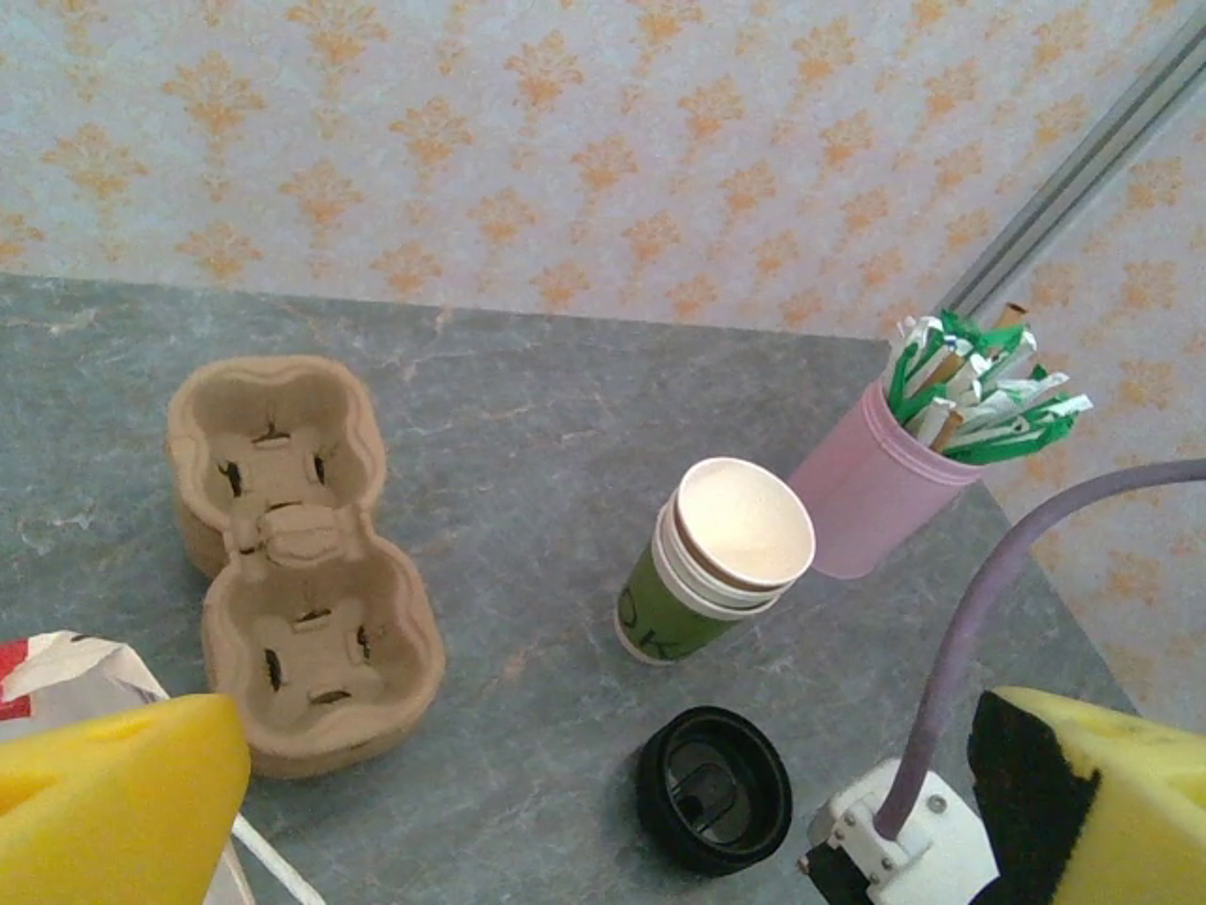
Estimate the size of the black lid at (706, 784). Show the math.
Physical size: about 9.1 cm
Endpoints: (655, 733), (774, 852)
Size in pixels = sqrt((774 - 655)^2 + (852 - 733)^2) = 168 px
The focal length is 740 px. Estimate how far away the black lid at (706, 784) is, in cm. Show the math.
Distance = focal length * physical size / size in pixels = 740 * 9.1 / 168 = 40.1 cm
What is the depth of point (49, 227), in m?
0.518
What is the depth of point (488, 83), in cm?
52.7
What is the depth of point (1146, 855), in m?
0.064
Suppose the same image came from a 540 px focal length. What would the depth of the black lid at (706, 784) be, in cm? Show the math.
Distance = focal length * physical size / size in pixels = 540 * 9.1 / 168 = 29.2 cm
